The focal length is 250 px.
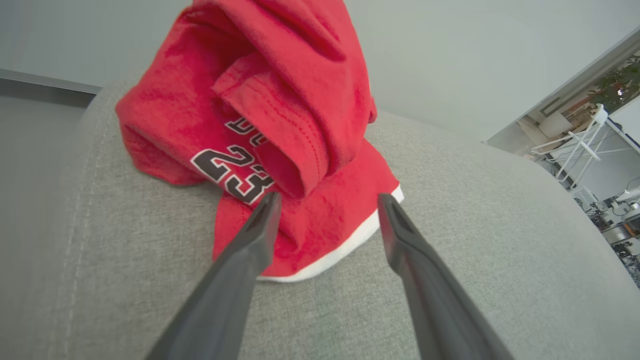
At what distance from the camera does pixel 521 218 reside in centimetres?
32.7

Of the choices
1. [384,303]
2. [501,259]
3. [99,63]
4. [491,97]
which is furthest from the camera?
[491,97]

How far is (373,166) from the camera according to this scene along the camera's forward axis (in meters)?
0.179

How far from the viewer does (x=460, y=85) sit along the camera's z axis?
70.6 centimetres

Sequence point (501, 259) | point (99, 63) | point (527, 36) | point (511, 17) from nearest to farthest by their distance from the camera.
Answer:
point (501, 259) < point (99, 63) < point (511, 17) < point (527, 36)

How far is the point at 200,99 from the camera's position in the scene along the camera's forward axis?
0.132m

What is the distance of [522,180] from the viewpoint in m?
0.448

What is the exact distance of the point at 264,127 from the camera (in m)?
0.102

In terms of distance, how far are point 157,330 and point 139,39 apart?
19.53 inches

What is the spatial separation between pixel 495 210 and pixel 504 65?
1.998 feet

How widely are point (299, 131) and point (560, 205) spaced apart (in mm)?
646

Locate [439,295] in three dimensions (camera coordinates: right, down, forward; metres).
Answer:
(0.031, 0.030, 0.062)

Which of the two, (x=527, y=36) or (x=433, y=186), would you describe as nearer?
(x=433, y=186)

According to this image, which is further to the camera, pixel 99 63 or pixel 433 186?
pixel 99 63

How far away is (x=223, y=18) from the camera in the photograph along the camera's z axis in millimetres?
123

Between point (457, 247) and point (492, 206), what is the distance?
0.445 feet

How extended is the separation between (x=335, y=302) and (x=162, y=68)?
0.517 ft

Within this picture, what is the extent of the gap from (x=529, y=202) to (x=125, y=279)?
522 millimetres

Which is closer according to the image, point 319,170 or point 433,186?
point 319,170

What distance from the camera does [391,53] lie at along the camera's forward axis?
0.564 metres

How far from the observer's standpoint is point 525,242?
0.288m

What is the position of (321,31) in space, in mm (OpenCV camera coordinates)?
(1, -68, 111)

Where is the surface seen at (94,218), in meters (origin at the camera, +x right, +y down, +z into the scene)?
(-0.119, 0.021, 0.125)
